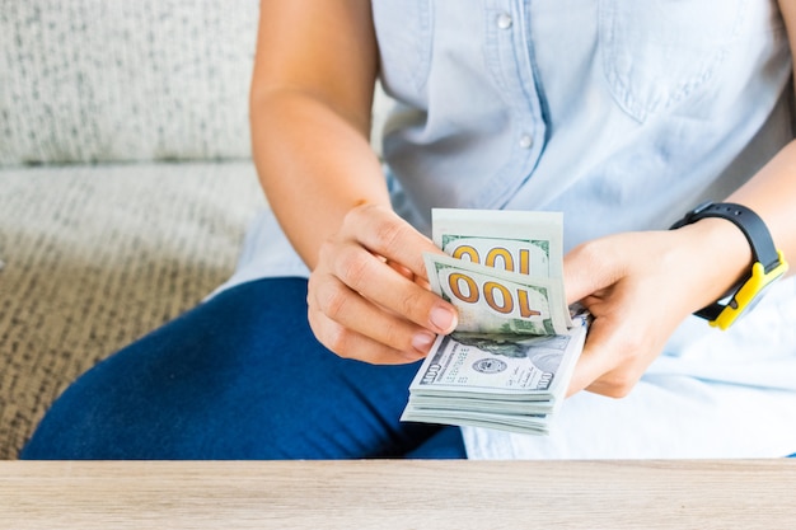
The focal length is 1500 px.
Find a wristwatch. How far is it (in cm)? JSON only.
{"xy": [759, 266], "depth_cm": 76.9}
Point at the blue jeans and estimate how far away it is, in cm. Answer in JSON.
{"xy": [238, 393], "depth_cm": 84.7}
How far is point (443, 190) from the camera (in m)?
0.924
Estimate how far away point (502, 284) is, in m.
0.701
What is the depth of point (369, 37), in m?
0.937
